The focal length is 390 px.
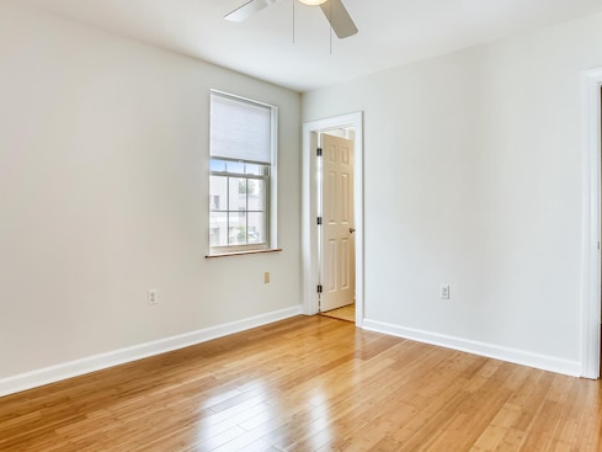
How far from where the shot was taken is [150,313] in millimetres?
3258

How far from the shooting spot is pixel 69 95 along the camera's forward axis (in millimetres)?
2814

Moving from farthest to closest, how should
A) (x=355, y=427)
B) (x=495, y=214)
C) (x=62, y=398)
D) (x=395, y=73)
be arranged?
(x=395, y=73) > (x=495, y=214) > (x=62, y=398) > (x=355, y=427)

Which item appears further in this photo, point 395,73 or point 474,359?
point 395,73

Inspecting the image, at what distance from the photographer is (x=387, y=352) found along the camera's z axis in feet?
10.4

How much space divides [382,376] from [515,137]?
202cm

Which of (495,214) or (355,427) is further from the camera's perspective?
(495,214)

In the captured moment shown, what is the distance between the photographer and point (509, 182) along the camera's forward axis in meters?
2.91

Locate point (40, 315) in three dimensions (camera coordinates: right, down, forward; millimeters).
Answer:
(-1699, 587, 2714)

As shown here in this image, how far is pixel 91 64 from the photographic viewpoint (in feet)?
9.53

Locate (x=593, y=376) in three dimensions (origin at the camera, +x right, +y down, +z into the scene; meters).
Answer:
(1.98, 1.01, 2.54)

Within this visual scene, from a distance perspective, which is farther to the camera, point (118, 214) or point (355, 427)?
point (118, 214)

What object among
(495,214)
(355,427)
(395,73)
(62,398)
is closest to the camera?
(355,427)

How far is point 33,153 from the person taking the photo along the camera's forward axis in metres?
2.68

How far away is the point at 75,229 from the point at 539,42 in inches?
141

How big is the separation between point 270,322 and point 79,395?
6.15ft

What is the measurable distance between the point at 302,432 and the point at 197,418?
606 millimetres

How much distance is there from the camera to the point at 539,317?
2.78 meters

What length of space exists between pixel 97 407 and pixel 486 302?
2.77 meters

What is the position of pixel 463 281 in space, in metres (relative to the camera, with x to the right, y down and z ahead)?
(1.35, 0.46, 3.16)

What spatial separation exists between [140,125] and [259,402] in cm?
224

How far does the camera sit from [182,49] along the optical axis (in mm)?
3267

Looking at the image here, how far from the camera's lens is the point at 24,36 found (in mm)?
2625
